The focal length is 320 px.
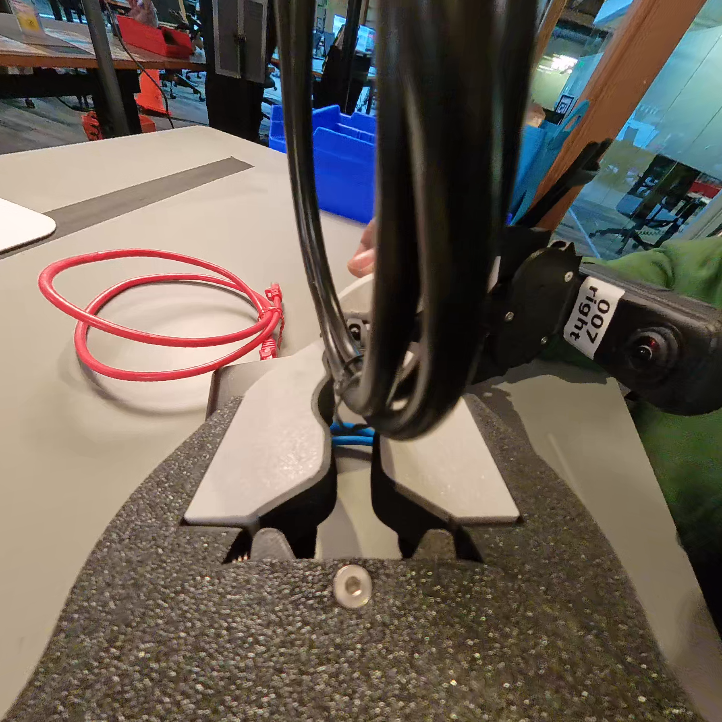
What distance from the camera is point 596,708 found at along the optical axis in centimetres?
3.9

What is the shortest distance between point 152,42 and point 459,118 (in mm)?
2663

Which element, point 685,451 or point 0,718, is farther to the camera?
point 685,451

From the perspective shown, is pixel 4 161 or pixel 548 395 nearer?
pixel 548 395

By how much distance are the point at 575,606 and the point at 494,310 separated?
155 millimetres

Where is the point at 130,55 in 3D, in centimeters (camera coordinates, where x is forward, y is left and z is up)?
(156.3, 110.7, 146.1)

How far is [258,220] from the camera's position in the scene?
42.4cm

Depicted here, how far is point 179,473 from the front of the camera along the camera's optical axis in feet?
0.23

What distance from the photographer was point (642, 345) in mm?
151

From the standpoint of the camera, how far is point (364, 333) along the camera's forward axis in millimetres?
151

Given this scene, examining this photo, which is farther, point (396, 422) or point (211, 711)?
point (396, 422)

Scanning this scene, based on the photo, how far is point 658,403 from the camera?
143 millimetres

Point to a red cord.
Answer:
(157,314)

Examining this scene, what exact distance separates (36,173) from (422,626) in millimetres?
570

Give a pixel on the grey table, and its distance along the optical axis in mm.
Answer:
(136, 460), 181 mm

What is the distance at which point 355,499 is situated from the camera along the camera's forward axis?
195 mm

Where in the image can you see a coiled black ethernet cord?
(412, 213)

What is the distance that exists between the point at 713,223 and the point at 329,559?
3477mm

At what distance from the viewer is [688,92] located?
2.99m

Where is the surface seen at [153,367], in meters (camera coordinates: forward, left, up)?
(0.227, 0.147, -0.005)
